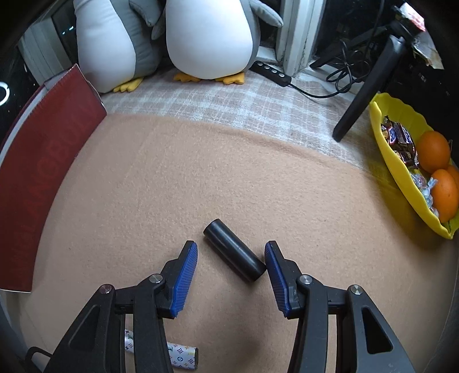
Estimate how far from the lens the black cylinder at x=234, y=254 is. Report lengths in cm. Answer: 12 cm
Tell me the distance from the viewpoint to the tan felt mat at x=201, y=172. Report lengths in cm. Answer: 15 cm
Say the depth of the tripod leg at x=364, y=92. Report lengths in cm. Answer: 12 cm
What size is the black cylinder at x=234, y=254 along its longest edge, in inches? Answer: 2 in
